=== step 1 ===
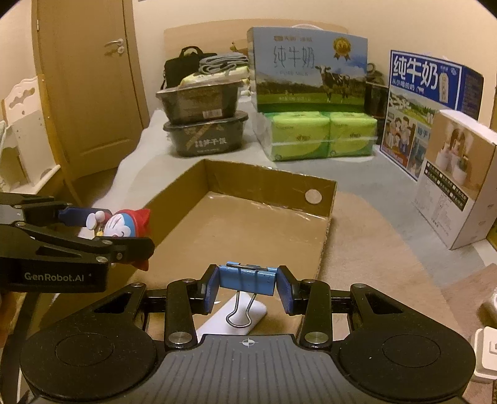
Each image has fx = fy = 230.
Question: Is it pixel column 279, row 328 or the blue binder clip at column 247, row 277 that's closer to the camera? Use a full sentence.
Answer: Between pixel column 279, row 328 and the blue binder clip at column 247, row 277, the lens is nearest to the blue binder clip at column 247, row 277.

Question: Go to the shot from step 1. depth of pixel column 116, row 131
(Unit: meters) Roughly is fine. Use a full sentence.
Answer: The z-distance from the camera to pixel column 116, row 131 is 1.49 m.

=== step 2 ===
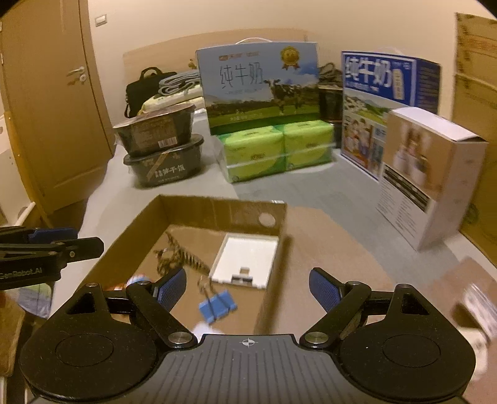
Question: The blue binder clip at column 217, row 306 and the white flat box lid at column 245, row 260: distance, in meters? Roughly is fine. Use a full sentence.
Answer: The 3D distance between the blue binder clip at column 217, row 306 and the white flat box lid at column 245, row 260 comes to 0.08 m.

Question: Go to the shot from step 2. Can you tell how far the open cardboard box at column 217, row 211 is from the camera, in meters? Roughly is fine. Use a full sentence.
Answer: The estimated depth of the open cardboard box at column 217, row 211 from the camera is 0.35 m.

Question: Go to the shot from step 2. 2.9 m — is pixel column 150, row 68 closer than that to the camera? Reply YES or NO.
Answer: YES

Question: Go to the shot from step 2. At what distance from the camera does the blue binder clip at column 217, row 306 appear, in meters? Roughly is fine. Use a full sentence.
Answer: The blue binder clip at column 217, row 306 sits 0.25 m from the camera.

